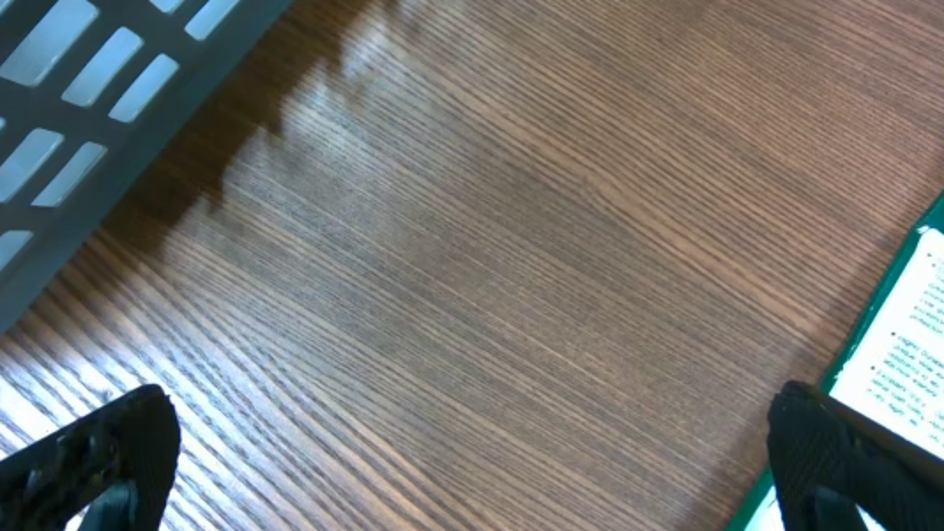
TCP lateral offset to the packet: right 165 millimetres
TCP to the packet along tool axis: 89 millimetres
